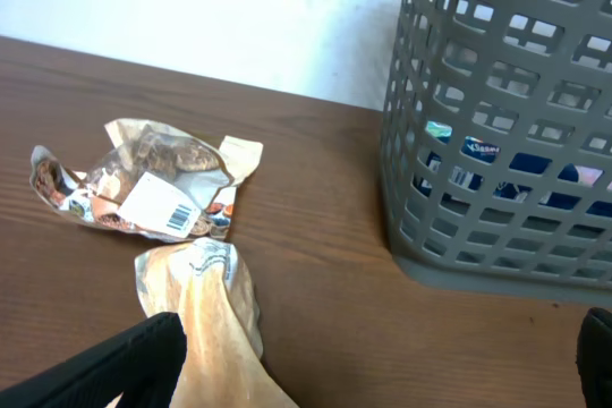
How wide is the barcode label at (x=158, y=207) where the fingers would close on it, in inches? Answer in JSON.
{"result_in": 1.9}
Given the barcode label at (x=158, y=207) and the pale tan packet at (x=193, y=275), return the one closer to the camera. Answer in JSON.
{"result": "pale tan packet"}
